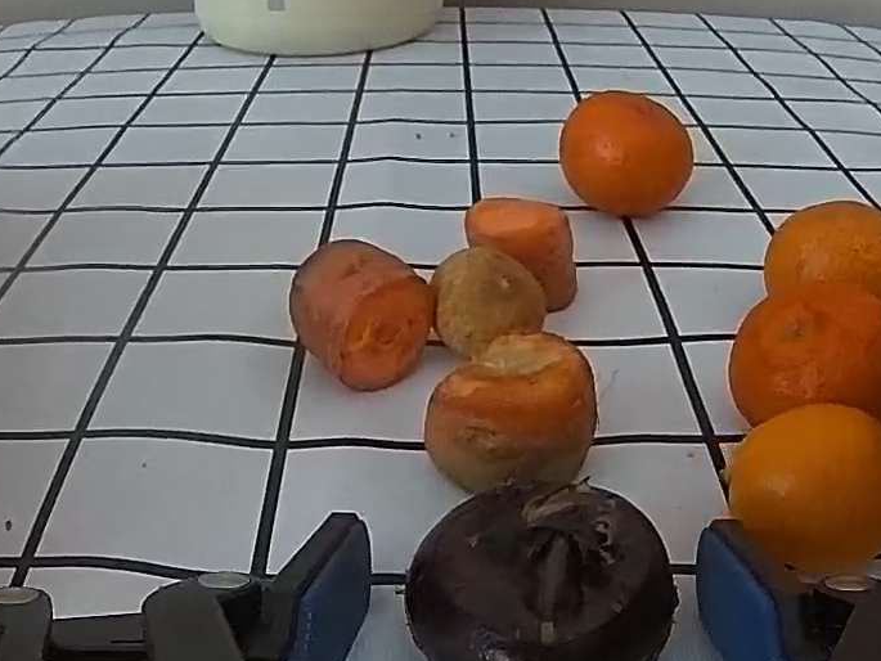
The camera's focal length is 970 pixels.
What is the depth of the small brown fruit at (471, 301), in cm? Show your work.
Physical size ≈ 2.5 cm
Edges: (435, 316), (532, 277)
Size in the image = √((532 - 435)² + (316 - 277)²) = 105 px
Distance from the camera = focal length · physical size / size in the image = 970 · 2.5 / 105 = 23.1 cm
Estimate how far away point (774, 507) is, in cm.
16.4
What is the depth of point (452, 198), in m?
0.314
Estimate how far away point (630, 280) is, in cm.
27.2
